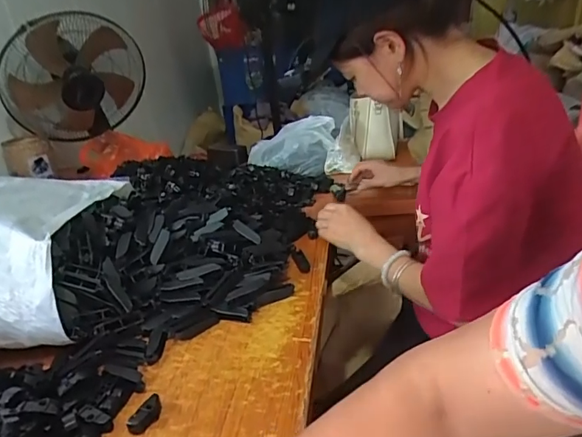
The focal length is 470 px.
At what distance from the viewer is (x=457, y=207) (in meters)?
0.562

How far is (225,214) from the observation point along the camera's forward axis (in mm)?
843

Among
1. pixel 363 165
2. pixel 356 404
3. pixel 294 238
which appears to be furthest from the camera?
pixel 363 165

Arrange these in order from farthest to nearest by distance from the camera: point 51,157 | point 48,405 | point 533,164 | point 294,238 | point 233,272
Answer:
point 51,157 → point 294,238 → point 233,272 → point 533,164 → point 48,405

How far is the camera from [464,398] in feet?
1.036

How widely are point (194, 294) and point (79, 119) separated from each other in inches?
42.64

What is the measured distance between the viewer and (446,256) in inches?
23.07

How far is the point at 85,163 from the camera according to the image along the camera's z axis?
144.6cm

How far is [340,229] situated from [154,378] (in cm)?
37.3

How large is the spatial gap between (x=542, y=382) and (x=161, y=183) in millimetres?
1009

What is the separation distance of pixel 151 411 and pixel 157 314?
19.3cm

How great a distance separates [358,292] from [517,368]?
0.606m

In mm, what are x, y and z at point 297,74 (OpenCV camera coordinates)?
(10, -232, 764)

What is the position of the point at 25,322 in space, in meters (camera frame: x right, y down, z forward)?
(-0.343, 0.135, 0.612)

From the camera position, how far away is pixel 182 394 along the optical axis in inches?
22.38

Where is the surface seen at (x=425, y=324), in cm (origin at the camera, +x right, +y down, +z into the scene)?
(22.2, 17.5, 78.2)

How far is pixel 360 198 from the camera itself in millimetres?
1033

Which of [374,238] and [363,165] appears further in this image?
[363,165]

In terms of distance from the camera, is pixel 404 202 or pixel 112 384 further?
pixel 404 202

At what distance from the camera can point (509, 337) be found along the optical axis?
0.928 feet

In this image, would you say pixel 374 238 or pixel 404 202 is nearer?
pixel 374 238

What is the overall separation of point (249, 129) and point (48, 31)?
133.7 centimetres

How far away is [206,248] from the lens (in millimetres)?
761
